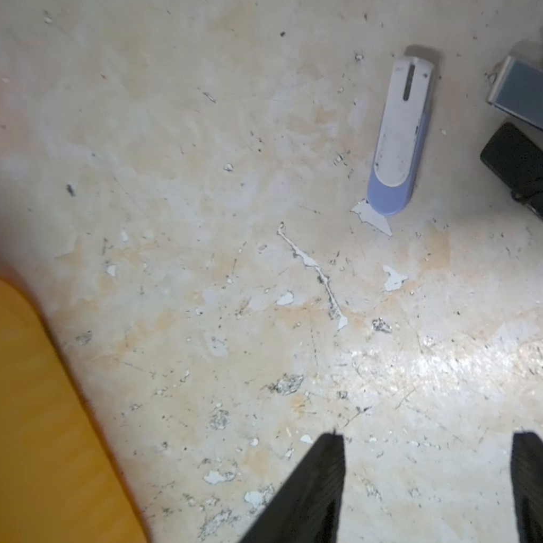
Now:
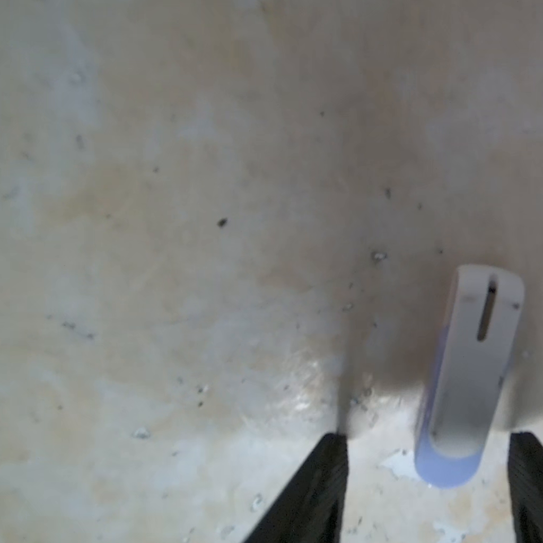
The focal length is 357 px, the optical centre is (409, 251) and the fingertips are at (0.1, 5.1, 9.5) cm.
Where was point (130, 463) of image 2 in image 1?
[220, 188]
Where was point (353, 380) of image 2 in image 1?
[340, 142]
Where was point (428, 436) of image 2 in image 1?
[374, 167]
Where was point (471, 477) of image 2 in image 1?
[403, 211]
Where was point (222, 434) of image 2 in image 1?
[268, 173]
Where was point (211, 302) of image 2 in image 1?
[272, 83]
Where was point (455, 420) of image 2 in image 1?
[389, 156]
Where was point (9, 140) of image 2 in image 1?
out of view
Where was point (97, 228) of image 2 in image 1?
[227, 37]
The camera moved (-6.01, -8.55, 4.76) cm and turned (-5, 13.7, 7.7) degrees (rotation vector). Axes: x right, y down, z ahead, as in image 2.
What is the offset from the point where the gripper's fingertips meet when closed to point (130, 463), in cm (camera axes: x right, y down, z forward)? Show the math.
Match in image 1: (220, 188)
Lens distortion: small
Corrected for the turn = (220, 188) rotated by (5, -13.7, -7.7) degrees = (76, 178)
Disparity in y = 178 − 463 = -285 px
Pixels from centre = 178 − 251 = -73 px
Depth = (focal length × move down − pixels from centre × move ahead) / disparity = (357 × (-8.55) − (-73) × 4.76) / (-285) = (-3052.35 − (-347.48)) / (-285) = -2704.87 / (-285) = 9.5 cm
Right of the camera ≈ -7.4 cm
Down from the camera ≈ 5.3 cm
From the fingertips = (right, down, depth) − fingertips = (-7.4, 5.3, 9.5) − (0.1, 5.1, 9.5) = (-7.5, 0.2, 0.0) cm
Between the fingers? no
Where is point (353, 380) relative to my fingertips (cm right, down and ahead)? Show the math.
Match in image 1: (340, 142)
Lens distortion: small, but non-square pixels can throw off triangulation
Estimated depth ≈ 9.8 cm
Right of the camera ≈ -1.5 cm
Down from the camera ≈ 3.3 cm
From the fingertips = (right, down, depth) − fingertips = (-1.5, 3.3, 9.8) − (0.1, 5.1, 9.5) = (-1.6, -1.8, 0.3) cm
Between the fingers? maybe
